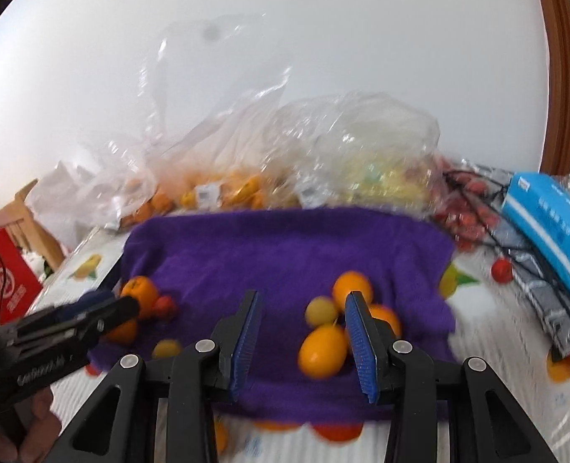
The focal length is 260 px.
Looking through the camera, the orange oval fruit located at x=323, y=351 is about 15.7 centimetres away.
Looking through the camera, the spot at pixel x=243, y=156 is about 33.3 centimetres away.
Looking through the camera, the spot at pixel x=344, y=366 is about 16.4 centimetres away.
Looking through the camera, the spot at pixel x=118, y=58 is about 36.5 centimetres away.
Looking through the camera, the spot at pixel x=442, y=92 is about 32.3 centimetres away.
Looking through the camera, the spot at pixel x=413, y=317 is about 16.0 centimetres away.
